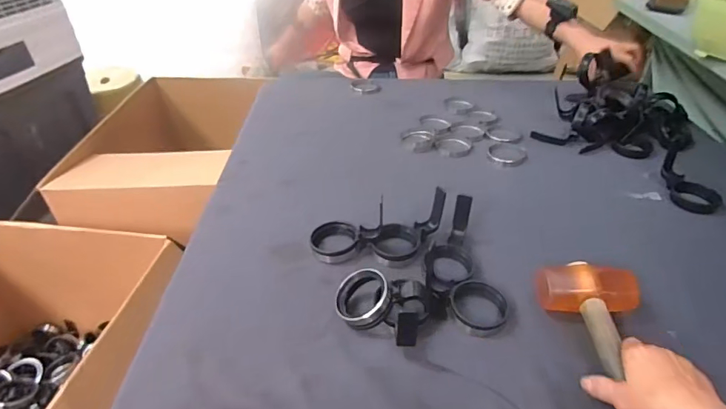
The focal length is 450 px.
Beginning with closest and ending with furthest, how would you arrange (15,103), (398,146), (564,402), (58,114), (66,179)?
(564,402)
(398,146)
(66,179)
(15,103)
(58,114)

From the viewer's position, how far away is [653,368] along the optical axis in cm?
40.3

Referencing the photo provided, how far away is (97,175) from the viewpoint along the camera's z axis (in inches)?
41.24

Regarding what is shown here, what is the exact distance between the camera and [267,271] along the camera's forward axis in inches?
23.77

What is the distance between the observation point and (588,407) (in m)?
0.457

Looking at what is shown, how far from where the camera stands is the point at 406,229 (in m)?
0.648

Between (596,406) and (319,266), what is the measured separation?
14.31 inches

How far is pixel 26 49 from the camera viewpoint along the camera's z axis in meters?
1.243

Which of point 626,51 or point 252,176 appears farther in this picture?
point 626,51

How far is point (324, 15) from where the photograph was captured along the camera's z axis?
1.389 meters

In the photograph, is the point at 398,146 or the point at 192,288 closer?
the point at 192,288

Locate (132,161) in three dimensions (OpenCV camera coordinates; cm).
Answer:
(-57.7, -10.9, 112.0)

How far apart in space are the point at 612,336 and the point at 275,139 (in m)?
0.654

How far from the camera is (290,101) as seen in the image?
1023mm

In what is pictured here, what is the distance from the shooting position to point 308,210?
0.730 m

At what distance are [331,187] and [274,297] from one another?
273 millimetres

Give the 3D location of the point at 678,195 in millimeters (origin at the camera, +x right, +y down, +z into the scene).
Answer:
(512, -14, 724)

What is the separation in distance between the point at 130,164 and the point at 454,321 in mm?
919

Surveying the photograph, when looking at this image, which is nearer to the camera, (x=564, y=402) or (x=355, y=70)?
(x=564, y=402)

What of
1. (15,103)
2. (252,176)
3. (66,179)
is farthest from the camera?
(15,103)

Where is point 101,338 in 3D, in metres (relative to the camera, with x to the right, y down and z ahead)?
(-0.393, 0.202, 0.673)

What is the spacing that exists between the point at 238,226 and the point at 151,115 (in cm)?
97.1

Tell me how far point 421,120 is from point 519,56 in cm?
155.8
